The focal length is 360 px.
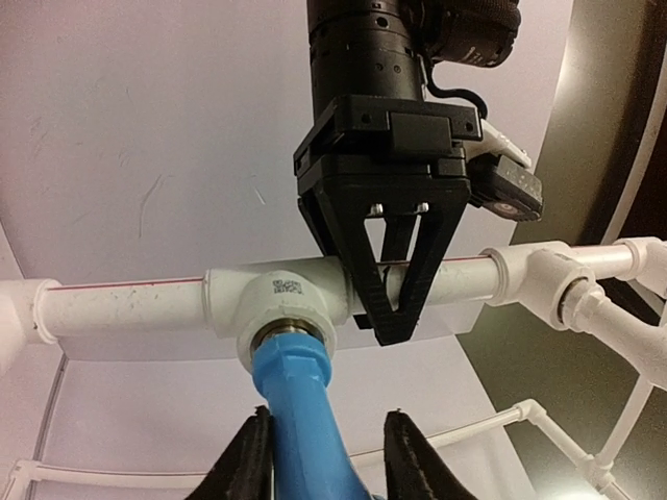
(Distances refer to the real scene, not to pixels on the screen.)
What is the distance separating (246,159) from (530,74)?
0.480m

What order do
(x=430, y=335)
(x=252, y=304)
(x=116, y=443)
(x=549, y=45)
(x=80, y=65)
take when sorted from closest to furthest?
(x=252, y=304)
(x=80, y=65)
(x=549, y=45)
(x=116, y=443)
(x=430, y=335)

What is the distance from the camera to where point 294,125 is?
0.481 m

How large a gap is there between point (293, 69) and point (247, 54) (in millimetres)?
64

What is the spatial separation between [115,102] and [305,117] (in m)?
0.270

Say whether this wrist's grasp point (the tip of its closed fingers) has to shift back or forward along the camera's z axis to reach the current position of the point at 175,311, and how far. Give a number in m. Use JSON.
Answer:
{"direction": "forward", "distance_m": 0.048}

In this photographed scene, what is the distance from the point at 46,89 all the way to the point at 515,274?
22.79 inches

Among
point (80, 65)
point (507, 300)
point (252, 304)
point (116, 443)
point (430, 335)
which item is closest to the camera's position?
point (252, 304)

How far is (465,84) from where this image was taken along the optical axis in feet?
1.569

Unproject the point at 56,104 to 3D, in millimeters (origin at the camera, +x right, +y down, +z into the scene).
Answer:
(-379, -206, 379)

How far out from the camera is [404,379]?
0.724m

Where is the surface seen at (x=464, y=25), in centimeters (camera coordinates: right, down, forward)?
(7.7, -12.5, 16.3)

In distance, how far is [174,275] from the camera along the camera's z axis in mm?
582

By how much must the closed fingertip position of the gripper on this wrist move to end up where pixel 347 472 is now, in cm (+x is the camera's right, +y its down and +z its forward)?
(0.3, 0.1, -2.1)

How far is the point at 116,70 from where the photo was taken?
38.0 centimetres

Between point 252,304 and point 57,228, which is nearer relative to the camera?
point 252,304

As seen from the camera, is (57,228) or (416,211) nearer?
(416,211)

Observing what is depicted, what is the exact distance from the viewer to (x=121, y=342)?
647mm

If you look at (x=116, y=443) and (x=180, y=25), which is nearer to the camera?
(x=180, y=25)

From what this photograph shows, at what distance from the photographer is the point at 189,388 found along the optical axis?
2.152 ft

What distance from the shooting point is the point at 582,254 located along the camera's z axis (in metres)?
0.181

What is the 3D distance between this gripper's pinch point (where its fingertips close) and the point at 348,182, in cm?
8.6

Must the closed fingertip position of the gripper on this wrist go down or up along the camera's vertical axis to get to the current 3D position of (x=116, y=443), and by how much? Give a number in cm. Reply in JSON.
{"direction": "down", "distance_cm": 30.8}

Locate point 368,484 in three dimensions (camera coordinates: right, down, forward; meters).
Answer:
(0.071, 0.396, 0.517)

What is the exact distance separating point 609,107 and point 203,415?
1546 mm

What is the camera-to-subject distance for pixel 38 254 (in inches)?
19.55

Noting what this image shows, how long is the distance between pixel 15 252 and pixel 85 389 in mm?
319
